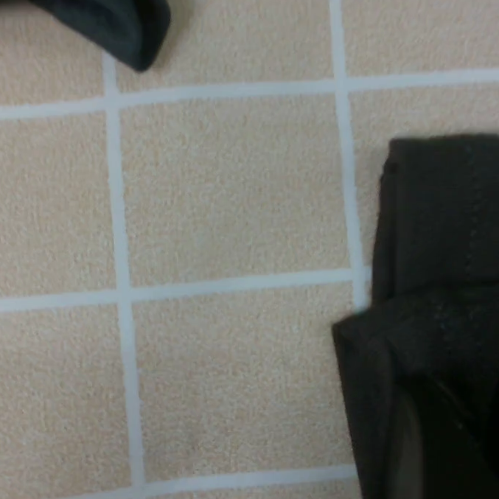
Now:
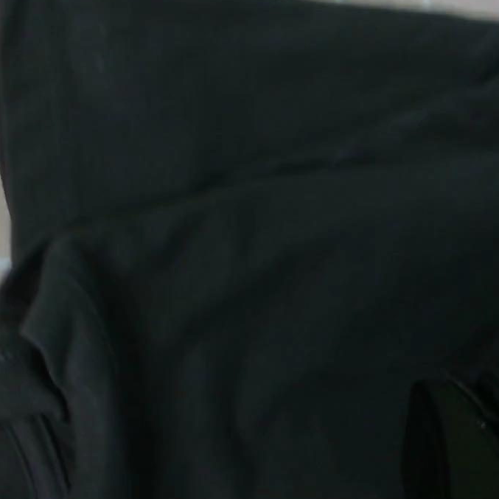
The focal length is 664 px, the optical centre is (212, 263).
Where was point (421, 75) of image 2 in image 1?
out of view
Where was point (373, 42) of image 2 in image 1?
out of view
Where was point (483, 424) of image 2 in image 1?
on the gripper
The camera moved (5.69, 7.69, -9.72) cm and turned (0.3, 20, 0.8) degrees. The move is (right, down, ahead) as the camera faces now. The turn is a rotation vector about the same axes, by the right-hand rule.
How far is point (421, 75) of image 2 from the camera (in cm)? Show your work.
Same point in image 1: out of view, so can't triangulate
Estimated depth ≈ 29.4 cm
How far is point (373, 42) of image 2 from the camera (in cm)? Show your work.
Same point in image 1: out of view, so can't triangulate
Estimated depth ≈ 28.3 cm
